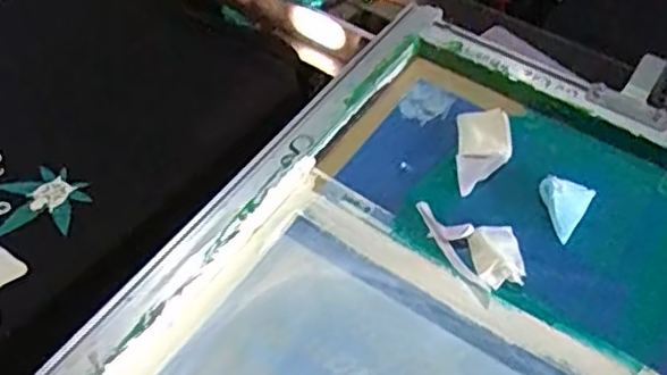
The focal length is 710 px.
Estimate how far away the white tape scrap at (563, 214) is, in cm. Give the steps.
Edges: (592, 189), (561, 244)
Real size ~ 5.9 cm
Size in the image = sqrt((592 - 561)**2 + (244 - 189)**2) = 63 px
Distance from the camera = focal length * real size / size in the image = 710 * 5.9 / 63 = 66.5 cm
